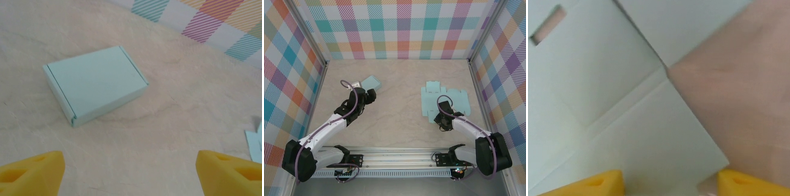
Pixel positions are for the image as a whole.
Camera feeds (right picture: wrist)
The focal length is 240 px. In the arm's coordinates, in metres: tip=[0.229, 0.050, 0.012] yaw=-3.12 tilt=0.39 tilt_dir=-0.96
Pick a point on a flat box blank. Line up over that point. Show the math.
Flat box blank: pixel (594, 98)
Going straight down, the gripper lands at: (669, 177)
Gap right in the picture: about -0.031 m
Gap up in the picture: about 0.032 m
Picture right, in the arm's axes = (cos(yaw), sin(yaw)) = (cos(-3.12), sin(-3.12)) = (-1.000, -0.022)
Picture up, in the arm's axes = (-sin(yaw), cos(yaw)) = (0.022, -1.000)
Move = gap right * picture right + gap up * picture up = -0.031 * (-1.000, -0.022) + 0.032 * (0.022, -1.000) = (0.032, -0.031) m
Goal = tip + move = (0.229, 0.050) + (0.032, -0.031) = (0.261, 0.019) m
Distance to move = sqrt(0.032^2 + (-0.031)^2) = 0.045 m
Lined up before moving (within 0.02 m)? 0.045 >= 0.02, so no
